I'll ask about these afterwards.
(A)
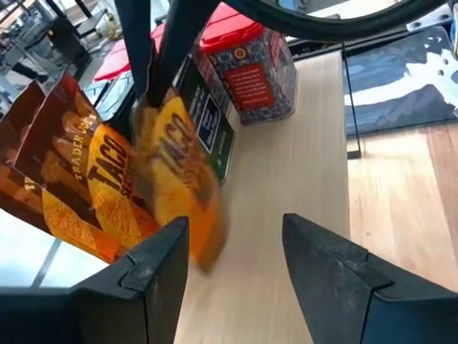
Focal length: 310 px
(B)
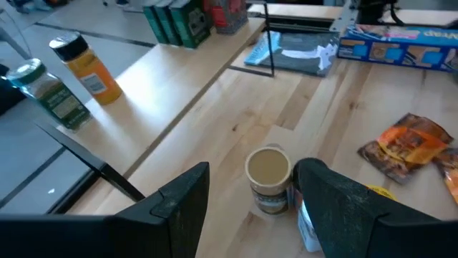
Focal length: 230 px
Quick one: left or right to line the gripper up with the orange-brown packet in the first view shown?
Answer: Left
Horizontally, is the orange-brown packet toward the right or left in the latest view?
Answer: Right
